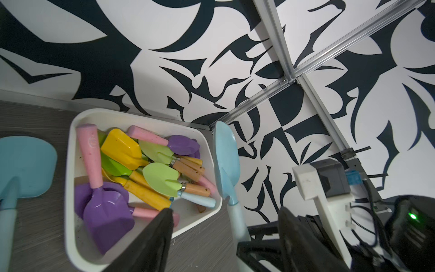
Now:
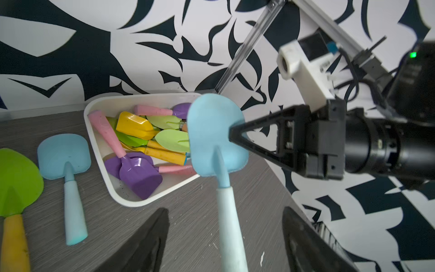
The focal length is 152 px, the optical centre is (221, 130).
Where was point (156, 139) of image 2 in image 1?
[143, 172]
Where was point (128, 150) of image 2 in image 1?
[105, 179]
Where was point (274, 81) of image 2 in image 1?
[268, 141]
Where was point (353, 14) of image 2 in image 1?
[345, 116]
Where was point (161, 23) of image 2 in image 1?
[191, 60]
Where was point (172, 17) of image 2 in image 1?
[204, 59]
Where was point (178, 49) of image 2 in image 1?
[195, 84]
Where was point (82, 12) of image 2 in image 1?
[123, 23]
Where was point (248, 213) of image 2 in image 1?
out of view
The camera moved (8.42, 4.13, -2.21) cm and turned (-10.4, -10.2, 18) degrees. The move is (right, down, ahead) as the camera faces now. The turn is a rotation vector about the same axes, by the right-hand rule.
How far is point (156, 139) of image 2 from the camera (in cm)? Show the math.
In image 1: (143, 172)
Lens distortion: small
Corrected for the turn = (143, 172) rotated by (10.4, 10.2, -18) degrees = (187, 158)
Disparity in x = 187 - 156 = 31 px
Pixels from centre = 187 - 221 = -34 px
Depth = (focal length × move right - pixels from centre × move ahead) / disparity = (152 × 8.42 - (-34) × (-2.21)) / 31 = (1279.84 - 75.14) / 31 = 1204.7 / 31 = 38.9 cm
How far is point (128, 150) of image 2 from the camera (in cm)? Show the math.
In image 1: (105, 179)
Lens distortion: small
Corrected for the turn = (105, 179) rotated by (10.4, 10.2, -18) degrees = (161, 171)
Disparity in x = 161 - 128 = 33 px
Pixels from centre = 161 - 221 = -60 px
Depth = (focal length × move right - pixels from centre × move ahead) / disparity = (152 × 8.42 - (-60) × (-2.21)) / 33 = (1279.84 - 132.6) / 33 = 1147.24 / 33 = 34.8 cm
